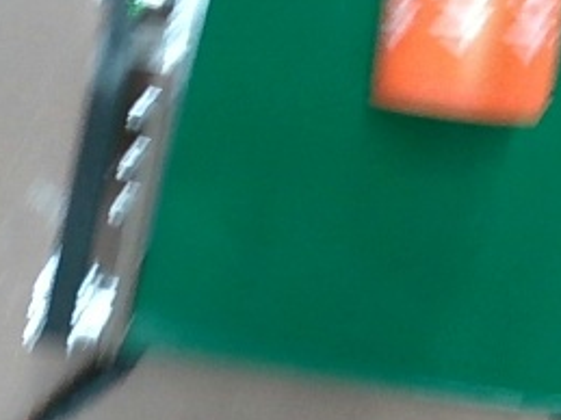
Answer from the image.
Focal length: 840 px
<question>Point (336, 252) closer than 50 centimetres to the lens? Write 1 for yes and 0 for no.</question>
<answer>1</answer>
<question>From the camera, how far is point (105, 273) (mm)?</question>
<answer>About 249 millimetres</answer>
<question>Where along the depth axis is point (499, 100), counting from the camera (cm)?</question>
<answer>About 22 centimetres</answer>
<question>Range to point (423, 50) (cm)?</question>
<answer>About 22 centimetres</answer>
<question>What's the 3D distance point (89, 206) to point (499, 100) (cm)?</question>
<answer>About 12 centimetres</answer>
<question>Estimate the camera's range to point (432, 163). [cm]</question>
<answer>About 25 centimetres</answer>
